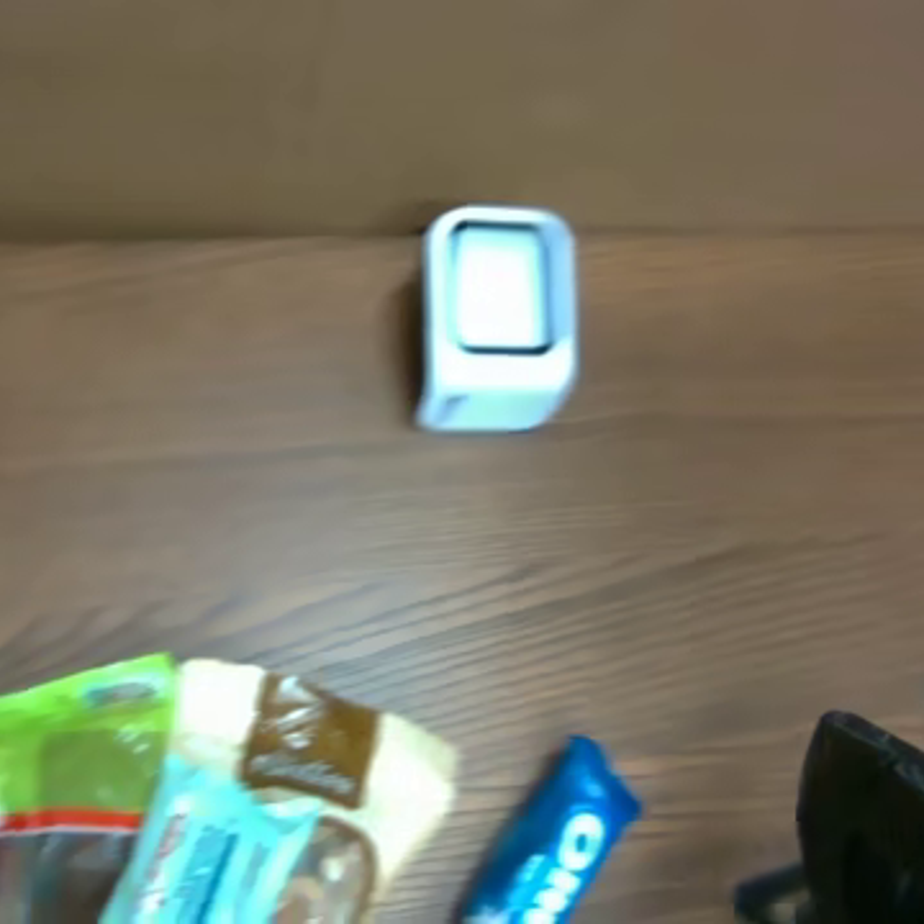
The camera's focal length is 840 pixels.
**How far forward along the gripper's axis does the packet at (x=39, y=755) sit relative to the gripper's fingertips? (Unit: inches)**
About 9 inches, forward only.

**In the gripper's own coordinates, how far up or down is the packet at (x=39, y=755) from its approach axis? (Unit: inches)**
You'd move 9 inches down.

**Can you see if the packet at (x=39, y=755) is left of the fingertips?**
Yep

